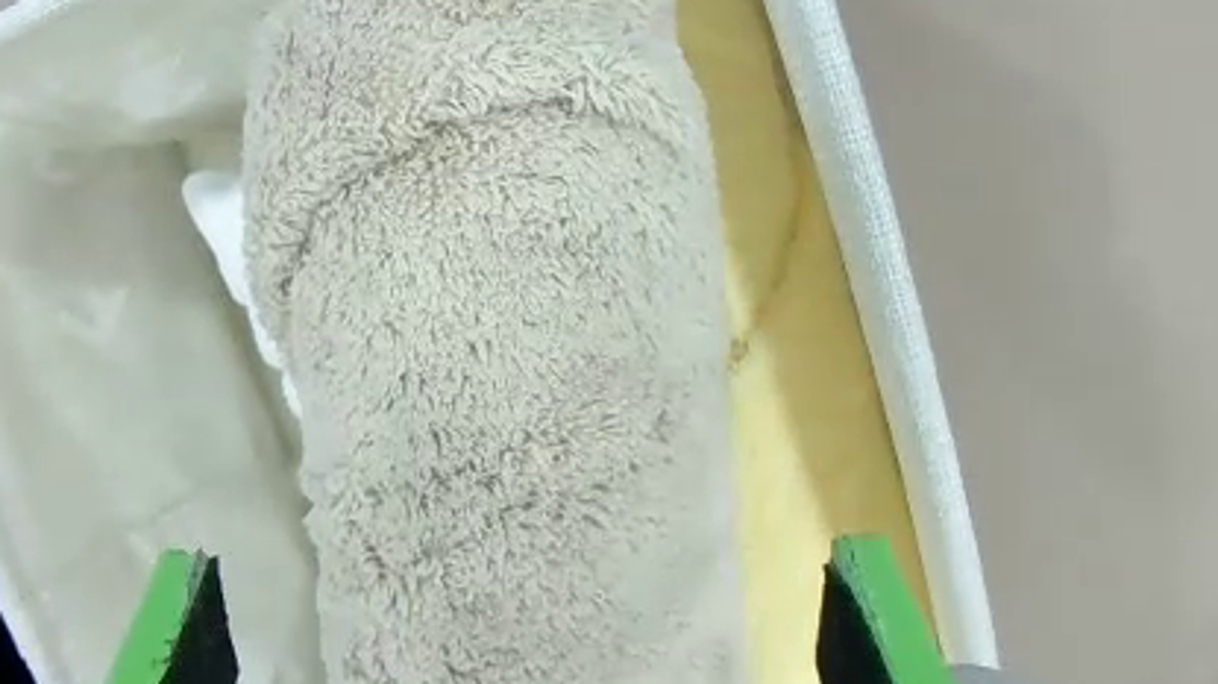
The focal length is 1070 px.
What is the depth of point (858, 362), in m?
0.241
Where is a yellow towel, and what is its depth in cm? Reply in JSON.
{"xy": [817, 471], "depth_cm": 24.0}
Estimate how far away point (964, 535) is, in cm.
19.0
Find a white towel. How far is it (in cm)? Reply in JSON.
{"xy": [485, 227], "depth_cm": 18.0}
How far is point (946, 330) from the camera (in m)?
0.305
